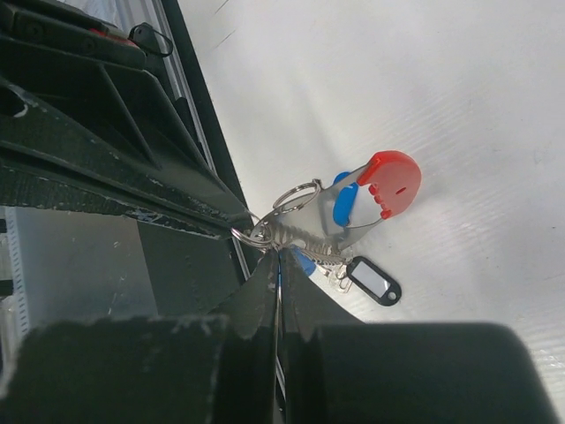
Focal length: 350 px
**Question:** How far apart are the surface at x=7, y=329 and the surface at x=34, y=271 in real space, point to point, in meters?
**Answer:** It's about 0.142m.

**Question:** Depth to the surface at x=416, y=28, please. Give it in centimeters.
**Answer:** The depth is 27.0cm.

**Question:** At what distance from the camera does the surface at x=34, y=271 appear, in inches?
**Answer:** Approximately 22.7in.

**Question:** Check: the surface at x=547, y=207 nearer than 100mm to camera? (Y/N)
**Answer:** N

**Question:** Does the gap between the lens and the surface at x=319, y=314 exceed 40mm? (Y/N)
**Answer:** Y

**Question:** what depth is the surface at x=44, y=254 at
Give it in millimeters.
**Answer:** About 564mm from the camera.

